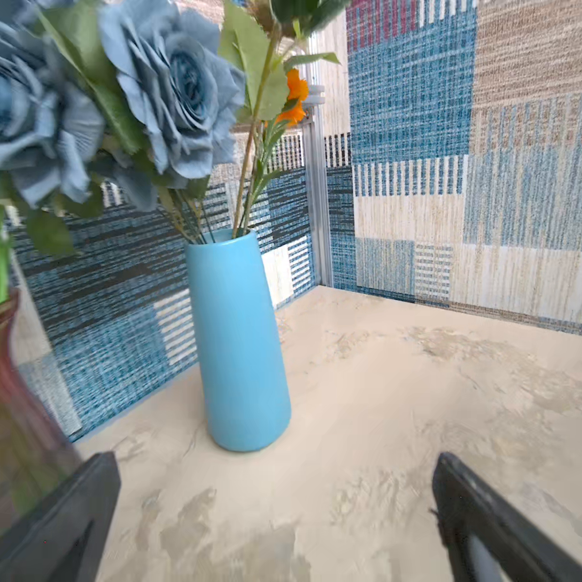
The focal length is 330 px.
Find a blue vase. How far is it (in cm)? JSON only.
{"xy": [247, 396], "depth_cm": 33.2}
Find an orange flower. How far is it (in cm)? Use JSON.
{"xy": [298, 86], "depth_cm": 37.2}
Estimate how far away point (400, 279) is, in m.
0.691
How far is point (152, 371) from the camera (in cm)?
51.2
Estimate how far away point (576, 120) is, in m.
0.443
